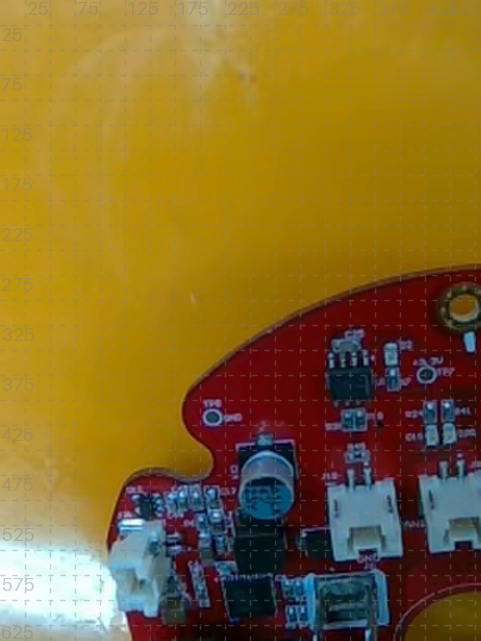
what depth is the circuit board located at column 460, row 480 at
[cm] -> approximately 9.5 cm
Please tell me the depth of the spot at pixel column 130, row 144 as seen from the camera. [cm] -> approximately 9.6 cm
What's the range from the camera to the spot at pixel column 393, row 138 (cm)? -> approximately 9.3 cm
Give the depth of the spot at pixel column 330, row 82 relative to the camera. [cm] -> approximately 9.2 cm
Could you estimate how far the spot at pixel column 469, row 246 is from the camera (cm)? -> approximately 9.6 cm
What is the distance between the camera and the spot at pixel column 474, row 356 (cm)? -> approximately 9.1 cm
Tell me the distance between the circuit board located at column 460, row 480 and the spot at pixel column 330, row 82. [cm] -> approximately 5.0 cm
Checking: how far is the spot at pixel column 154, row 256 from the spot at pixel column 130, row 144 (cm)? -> approximately 1.4 cm
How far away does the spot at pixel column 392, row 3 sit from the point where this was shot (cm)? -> approximately 8.9 cm
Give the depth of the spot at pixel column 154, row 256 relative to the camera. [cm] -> approximately 9.9 cm
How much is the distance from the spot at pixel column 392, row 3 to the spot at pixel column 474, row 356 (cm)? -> approximately 4.2 cm
